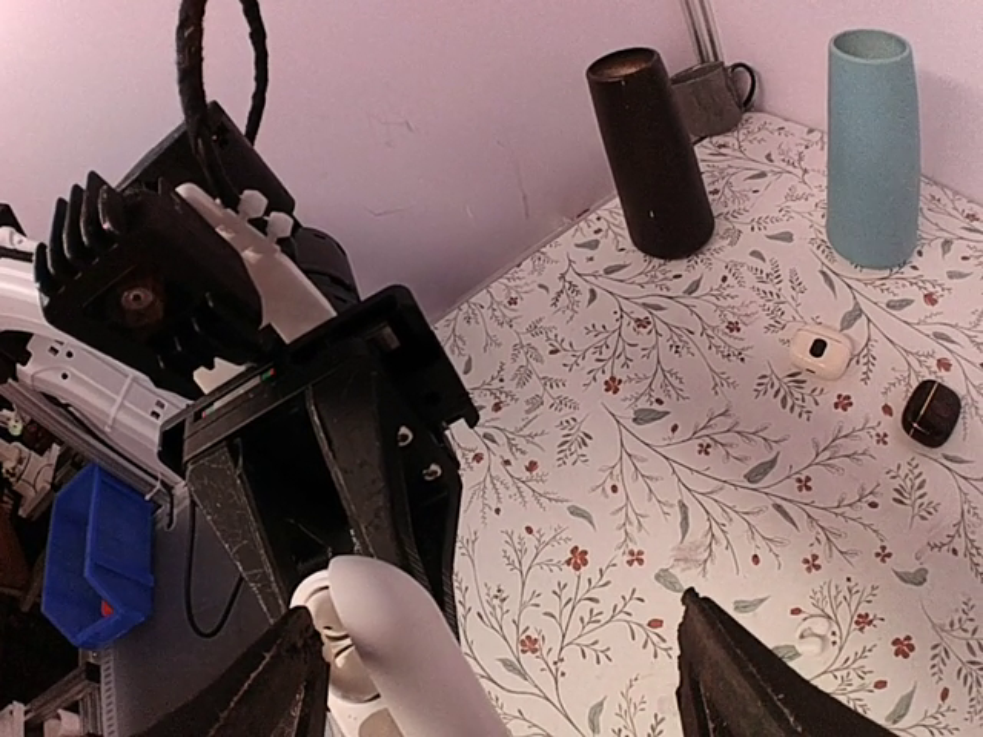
Reading the camera's view from left to right, is the gripper reached after the teal vase? no
To crop this photo so the dark cylinder near 639,122 is cut out but the teal vase stays in, which side should be trimmed: right or left? left
